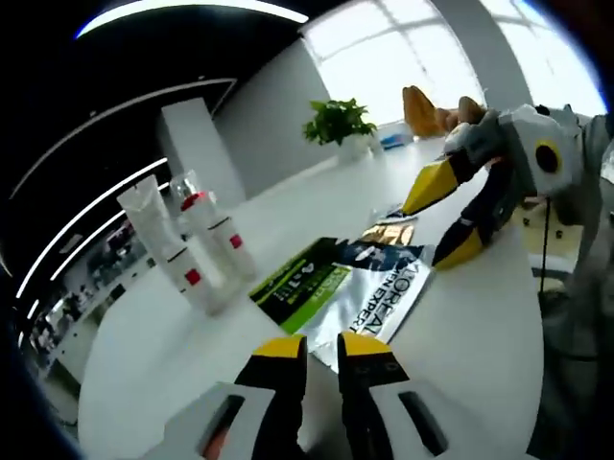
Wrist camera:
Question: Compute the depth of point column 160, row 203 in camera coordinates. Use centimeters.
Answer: 20.0cm

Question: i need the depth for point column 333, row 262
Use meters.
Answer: 0.205m

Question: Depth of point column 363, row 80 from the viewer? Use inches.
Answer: 70.0in

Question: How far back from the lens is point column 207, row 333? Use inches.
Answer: 7.0in

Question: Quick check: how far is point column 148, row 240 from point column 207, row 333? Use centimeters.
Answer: 13.6cm

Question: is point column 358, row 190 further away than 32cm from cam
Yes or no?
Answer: yes

